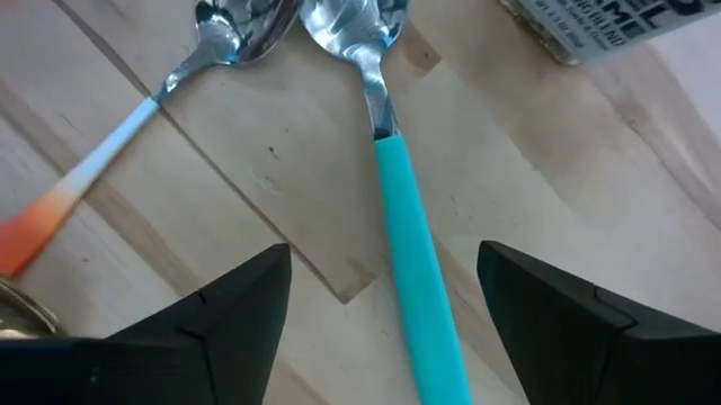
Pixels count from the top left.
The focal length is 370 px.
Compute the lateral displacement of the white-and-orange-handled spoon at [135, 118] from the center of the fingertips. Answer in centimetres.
Around 9.0 cm to the left.
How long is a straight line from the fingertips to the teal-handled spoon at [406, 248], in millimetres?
I'd put it at 20 mm.
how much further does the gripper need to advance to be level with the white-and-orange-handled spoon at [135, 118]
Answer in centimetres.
Close to 3.6 cm.
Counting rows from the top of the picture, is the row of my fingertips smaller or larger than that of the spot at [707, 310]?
The row number is smaller for the fingertips.
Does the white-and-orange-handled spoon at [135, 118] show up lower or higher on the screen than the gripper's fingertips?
The white-and-orange-handled spoon at [135, 118] is higher in the shot.
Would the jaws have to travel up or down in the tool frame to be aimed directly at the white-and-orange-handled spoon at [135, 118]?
Shift up.
